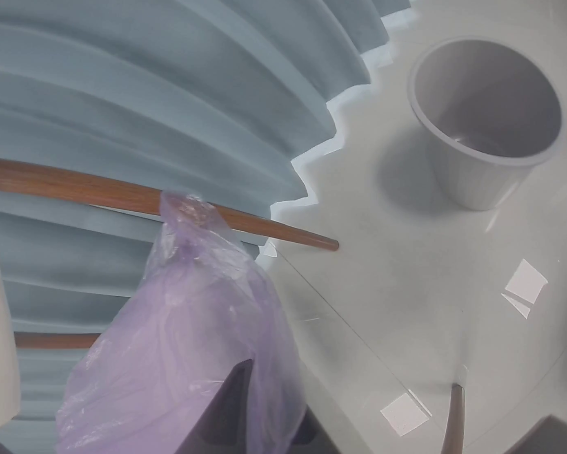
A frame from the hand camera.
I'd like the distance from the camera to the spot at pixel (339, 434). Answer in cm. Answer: 36.4
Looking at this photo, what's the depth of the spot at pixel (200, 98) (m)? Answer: 0.377
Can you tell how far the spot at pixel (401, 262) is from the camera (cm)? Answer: 42.9
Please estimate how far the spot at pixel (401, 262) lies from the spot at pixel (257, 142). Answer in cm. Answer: 41.9
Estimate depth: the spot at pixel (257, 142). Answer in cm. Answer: 48.5
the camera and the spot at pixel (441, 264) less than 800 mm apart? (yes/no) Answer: Yes.
